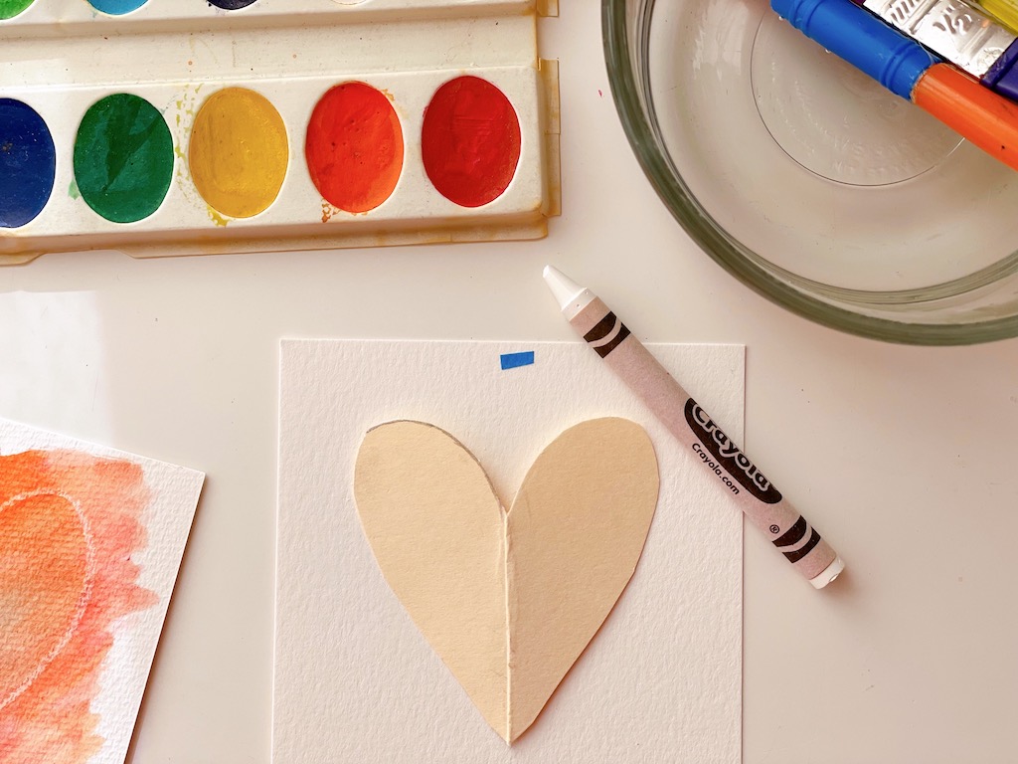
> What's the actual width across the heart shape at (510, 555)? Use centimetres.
I'd estimate 6.5 cm.
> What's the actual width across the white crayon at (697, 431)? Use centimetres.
I'd estimate 0.8 cm.
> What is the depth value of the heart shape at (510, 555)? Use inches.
The depth is 9.0 in.
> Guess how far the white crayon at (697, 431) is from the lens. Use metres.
I'd estimate 0.229 m.
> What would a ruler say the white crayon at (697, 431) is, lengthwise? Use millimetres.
About 91 mm, I think.
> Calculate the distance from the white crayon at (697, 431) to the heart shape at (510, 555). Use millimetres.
Around 48 mm, point to point.
